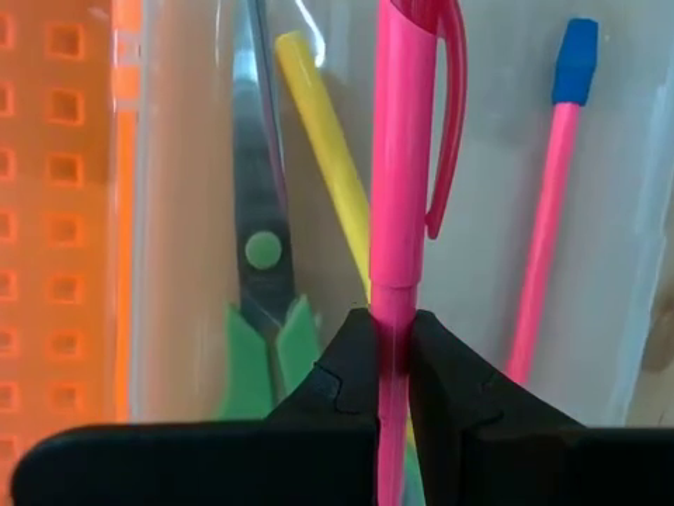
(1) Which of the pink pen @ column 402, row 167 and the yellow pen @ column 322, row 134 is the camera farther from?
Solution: The yellow pen is deeper.
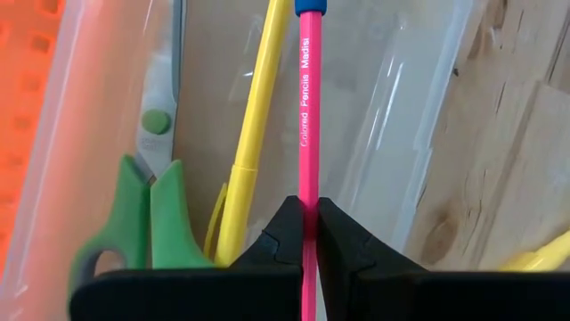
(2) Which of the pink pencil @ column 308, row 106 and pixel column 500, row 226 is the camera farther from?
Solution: Pixel column 500, row 226 is deeper.
